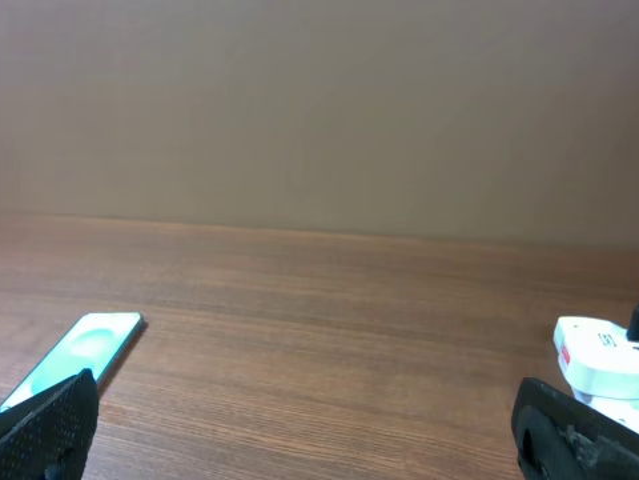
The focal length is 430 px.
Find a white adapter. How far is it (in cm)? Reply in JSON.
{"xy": [619, 368], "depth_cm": 29.0}
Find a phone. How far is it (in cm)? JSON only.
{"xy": [95, 342], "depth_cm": 41.3}
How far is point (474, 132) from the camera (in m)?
0.545
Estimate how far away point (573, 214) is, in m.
0.558
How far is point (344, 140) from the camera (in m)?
0.588
